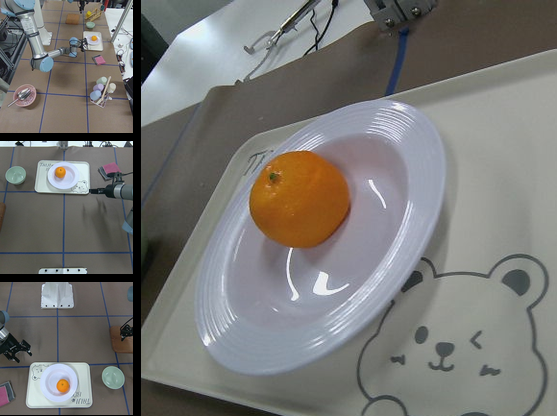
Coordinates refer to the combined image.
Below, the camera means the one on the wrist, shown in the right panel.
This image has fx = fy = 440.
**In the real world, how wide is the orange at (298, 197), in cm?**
approx. 7.2 cm

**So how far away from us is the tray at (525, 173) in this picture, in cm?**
approx. 28.1 cm

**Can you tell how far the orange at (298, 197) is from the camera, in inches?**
approx. 12.3 in

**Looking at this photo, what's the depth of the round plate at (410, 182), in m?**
approx. 0.301 m

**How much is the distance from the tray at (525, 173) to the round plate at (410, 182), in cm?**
approx. 7.6 cm

